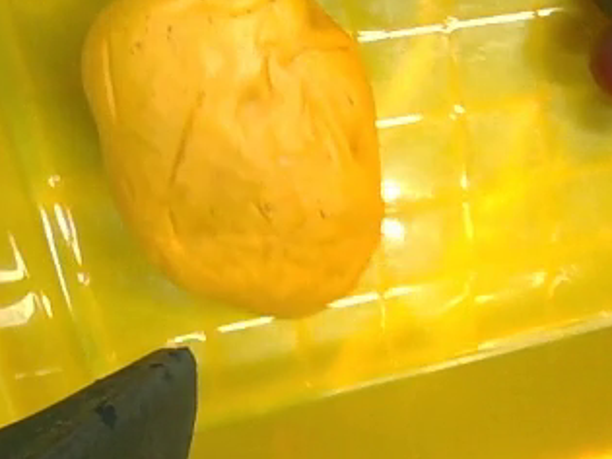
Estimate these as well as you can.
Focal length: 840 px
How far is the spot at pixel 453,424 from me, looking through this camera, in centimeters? 24.5 cm
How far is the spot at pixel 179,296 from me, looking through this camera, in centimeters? 24.6 cm
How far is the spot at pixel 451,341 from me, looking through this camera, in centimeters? 26.8 cm
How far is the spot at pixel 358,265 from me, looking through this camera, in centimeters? 20.0 cm
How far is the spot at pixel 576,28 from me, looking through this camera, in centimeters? 23.7 cm
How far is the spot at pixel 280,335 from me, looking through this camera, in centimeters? 25.7 cm
